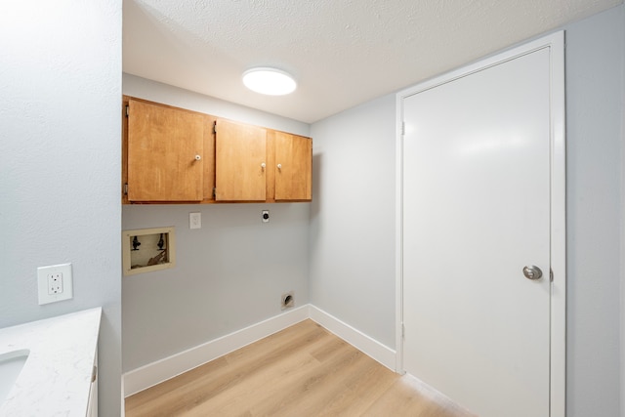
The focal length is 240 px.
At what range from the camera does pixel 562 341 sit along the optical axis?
1162 millimetres

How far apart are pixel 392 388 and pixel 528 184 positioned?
1.61 metres

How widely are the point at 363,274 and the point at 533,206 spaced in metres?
1.29

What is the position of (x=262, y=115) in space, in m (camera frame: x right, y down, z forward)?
(-0.49, -0.90, 2.28)

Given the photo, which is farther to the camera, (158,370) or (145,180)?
(158,370)

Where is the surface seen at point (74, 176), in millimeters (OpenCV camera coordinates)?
(-929, -126, 919)

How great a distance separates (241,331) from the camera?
2168mm

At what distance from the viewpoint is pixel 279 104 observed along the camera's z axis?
210cm

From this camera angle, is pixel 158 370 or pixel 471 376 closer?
pixel 471 376

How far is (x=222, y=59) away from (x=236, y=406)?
2.22 m

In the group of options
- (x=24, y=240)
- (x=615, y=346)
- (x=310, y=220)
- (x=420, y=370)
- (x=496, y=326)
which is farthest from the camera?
(x=310, y=220)

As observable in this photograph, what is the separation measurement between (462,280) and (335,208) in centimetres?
123

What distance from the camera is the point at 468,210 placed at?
1.48 m

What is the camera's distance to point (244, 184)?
1.83 metres

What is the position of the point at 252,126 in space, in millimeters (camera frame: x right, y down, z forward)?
(-473, -646, 1854)

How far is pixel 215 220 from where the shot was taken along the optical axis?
6.64ft

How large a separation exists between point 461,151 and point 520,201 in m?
0.43

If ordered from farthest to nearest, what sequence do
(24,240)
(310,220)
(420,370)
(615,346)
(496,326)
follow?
(310,220) > (420,370) > (496,326) > (615,346) > (24,240)

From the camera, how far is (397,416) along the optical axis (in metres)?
1.49

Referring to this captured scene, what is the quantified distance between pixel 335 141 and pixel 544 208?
1647 millimetres

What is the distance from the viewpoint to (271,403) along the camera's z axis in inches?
62.2

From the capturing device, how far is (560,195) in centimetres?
116

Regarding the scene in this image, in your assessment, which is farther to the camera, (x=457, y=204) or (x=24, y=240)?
(x=457, y=204)
